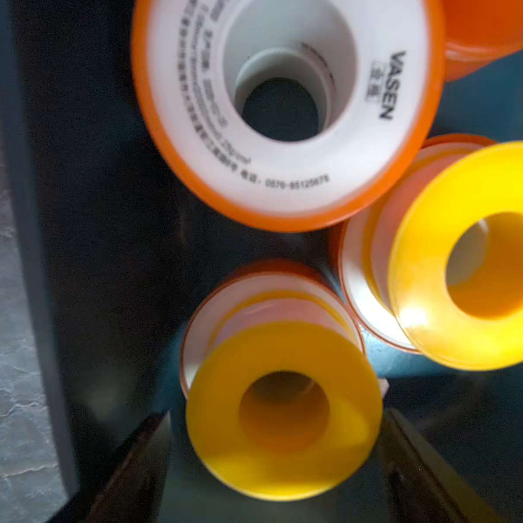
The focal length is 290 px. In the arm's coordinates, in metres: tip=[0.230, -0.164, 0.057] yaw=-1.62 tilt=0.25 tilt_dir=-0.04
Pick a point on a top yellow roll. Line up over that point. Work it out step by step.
Top yellow roll: pixel (283, 470)
Going straight down, the gripper lands at: (273, 425)
Error right in the image ≈ 0.003 m
Error up in the image ≈ -0.010 m
Image right, in the arm's axes = (cos(yaw), sin(yaw)) = (cos(-1.62), sin(-1.62)) = (-0.049, -0.999)
Image up, in the arm's axes = (-sin(yaw), cos(yaw)) = (0.999, -0.049)
Move = error right * image right + error up * image up = 0.003 * (-0.049, -0.999) + (-0.010) * (0.999, -0.049) = (-0.010, -0.003) m
New position = tip + move = (0.230, -0.164) + (-0.010, -0.003) = (0.220, -0.167) m
Length of the move = sqrt((-0.010)^2 + (-0.003)^2) = 0.010 m
Lined up already (within 0.02 m)? 0.010 < 0.02, so yes
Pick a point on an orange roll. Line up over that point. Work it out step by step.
Orange roll: pixel (287, 189)
Going straight down, the gripper lands at: (273, 425)
Error right in the image ≈ 0.005 m
Error up in the image ≈ 0.069 m
Image right, in the arm's axes = (cos(yaw), sin(yaw)) = (cos(-1.62), sin(-1.62)) = (-0.049, -0.999)
Image up, in the arm's axes = (-sin(yaw), cos(yaw)) = (0.999, -0.049)
Move = error right * image right + error up * image up = 0.005 * (-0.049, -0.999) + 0.069 * (0.999, -0.049) = (0.069, -0.008) m
New position = tip + move = (0.230, -0.164) + (0.069, -0.008) = (0.299, -0.172) m
Length of the move = sqrt(0.069^2 + (-0.008)^2) = 0.069 m
Lined up already (within 0.02 m)? 0.069 >= 0.02, so no
